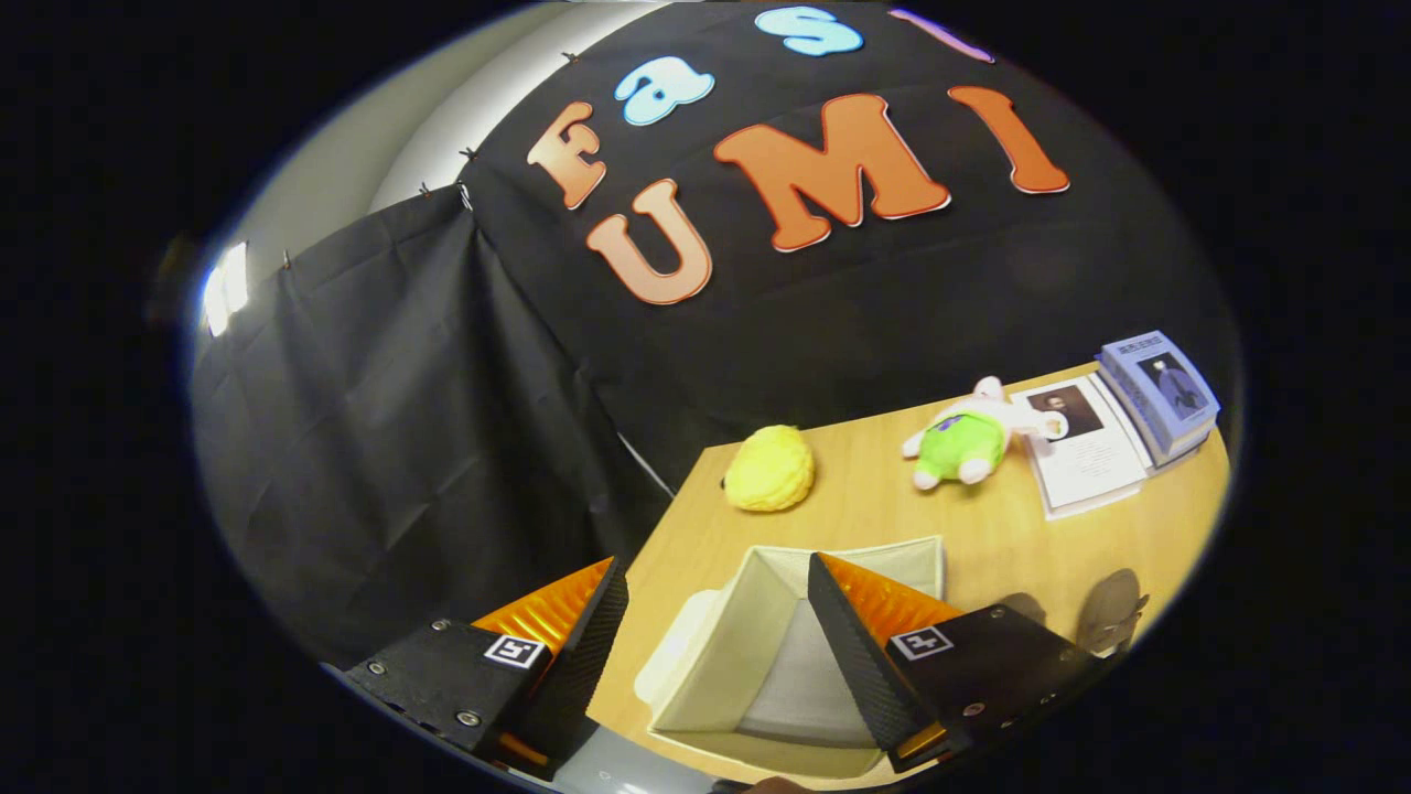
Planning a pinch grasp on the yellow fuzzy ball @ (769, 469): how wide is it? Give it in inches.

5.7

I need to know which is nearer the camera, the light wooden bench @ (992, 540) or the yellow fuzzy ball @ (769, 469).

light wooden bench

How distant is the plush toy @ (970, 436) from the storage box @ (761, 662)? Give it in inches.

15.2

